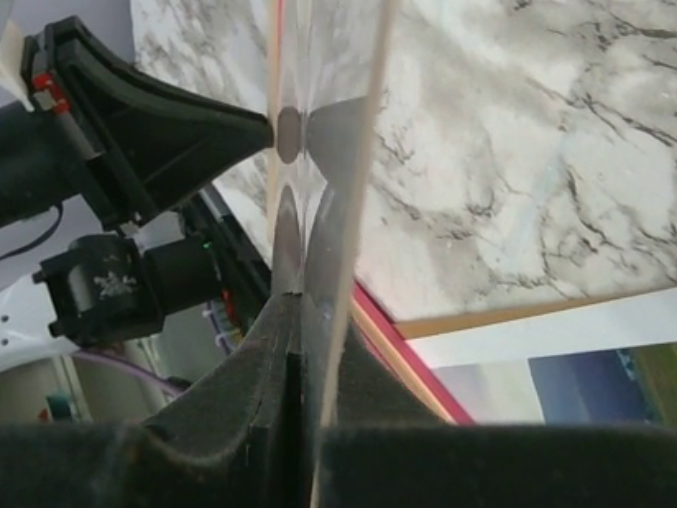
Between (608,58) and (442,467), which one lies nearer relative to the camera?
(442,467)

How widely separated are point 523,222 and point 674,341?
0.07 m

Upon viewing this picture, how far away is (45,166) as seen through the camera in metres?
0.32

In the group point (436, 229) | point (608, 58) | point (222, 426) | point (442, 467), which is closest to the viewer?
point (442, 467)

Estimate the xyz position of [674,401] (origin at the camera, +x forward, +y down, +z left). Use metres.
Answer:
(0.203, 0.046, -0.105)

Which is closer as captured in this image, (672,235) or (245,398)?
(245,398)

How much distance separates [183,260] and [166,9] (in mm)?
217

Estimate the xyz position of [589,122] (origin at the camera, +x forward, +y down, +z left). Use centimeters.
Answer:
(20.5, -4.2, -8.1)

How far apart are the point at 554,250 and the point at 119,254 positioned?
399mm

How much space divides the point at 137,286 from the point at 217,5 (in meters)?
0.24

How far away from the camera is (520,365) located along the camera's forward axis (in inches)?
10.44

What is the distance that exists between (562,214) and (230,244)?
0.39 meters

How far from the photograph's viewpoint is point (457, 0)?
9.41 inches

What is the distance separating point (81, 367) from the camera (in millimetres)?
2526

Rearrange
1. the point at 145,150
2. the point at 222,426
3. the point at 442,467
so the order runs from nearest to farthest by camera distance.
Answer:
1. the point at 442,467
2. the point at 222,426
3. the point at 145,150

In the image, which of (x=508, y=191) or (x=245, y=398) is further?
(x=508, y=191)

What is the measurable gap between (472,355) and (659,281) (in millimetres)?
107

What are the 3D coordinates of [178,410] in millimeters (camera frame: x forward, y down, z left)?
(82, 20, 20)

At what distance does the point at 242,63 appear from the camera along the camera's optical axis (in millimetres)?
432

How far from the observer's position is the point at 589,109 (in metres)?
0.20

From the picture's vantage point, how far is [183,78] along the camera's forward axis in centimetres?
55.4

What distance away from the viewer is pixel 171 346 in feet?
3.06

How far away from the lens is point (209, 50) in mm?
482
